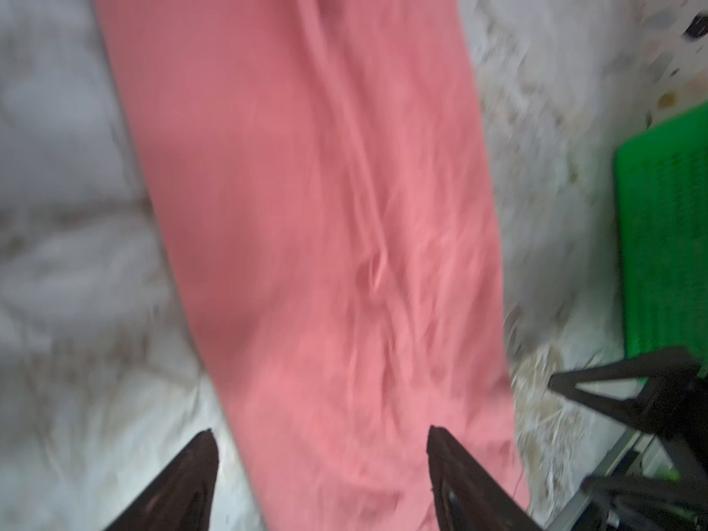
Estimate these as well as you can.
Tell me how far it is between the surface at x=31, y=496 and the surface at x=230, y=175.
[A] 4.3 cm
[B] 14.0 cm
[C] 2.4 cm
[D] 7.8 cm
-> [B]
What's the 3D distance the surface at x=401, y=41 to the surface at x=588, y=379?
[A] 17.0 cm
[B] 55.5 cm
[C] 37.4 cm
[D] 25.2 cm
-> [D]
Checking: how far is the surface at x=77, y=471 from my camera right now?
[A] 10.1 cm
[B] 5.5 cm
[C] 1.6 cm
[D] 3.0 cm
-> [A]
